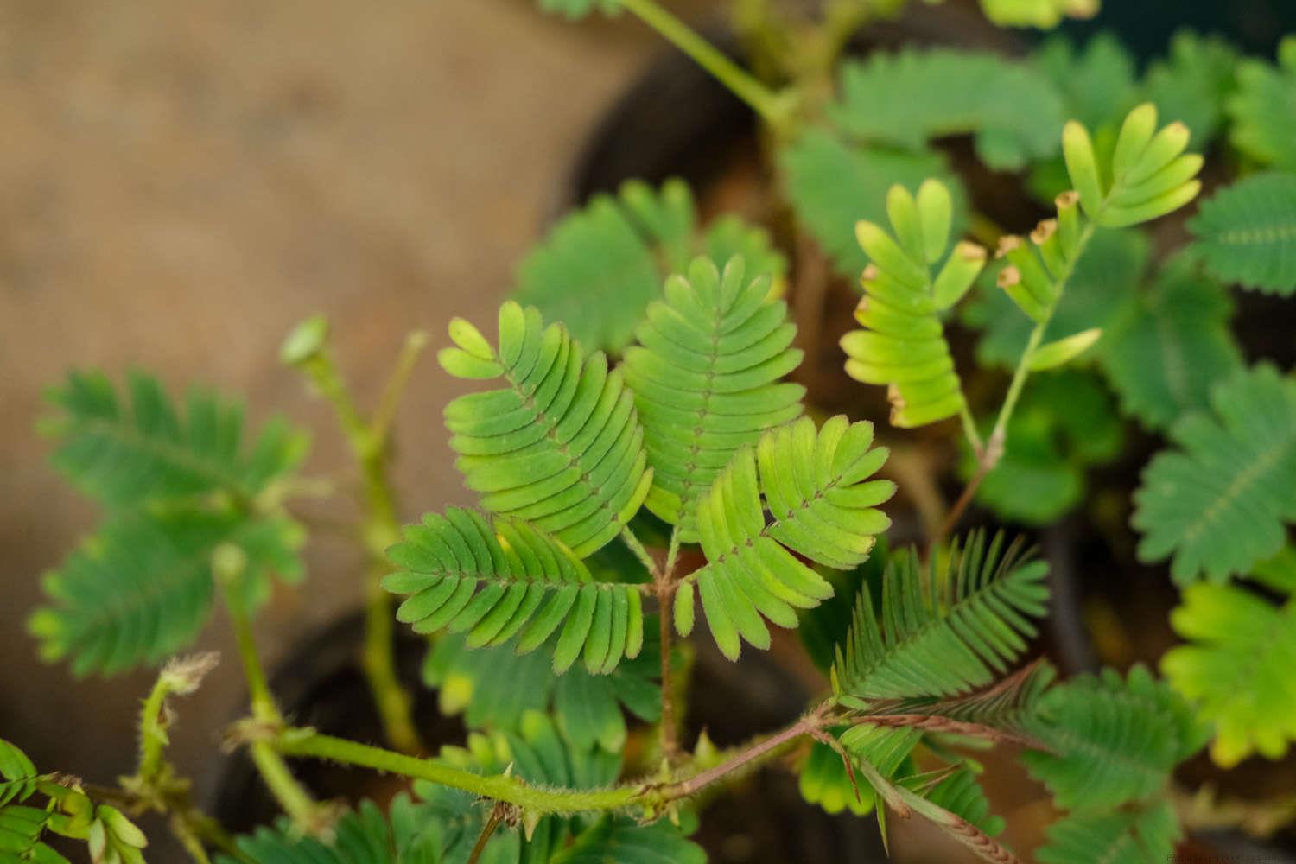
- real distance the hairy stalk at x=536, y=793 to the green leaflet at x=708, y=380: 2.3 inches.
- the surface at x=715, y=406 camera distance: 8.5 inches.
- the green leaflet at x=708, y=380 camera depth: 8.5 inches.
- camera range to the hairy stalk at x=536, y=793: 8.1 inches.
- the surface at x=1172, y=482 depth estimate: 11.0 inches.
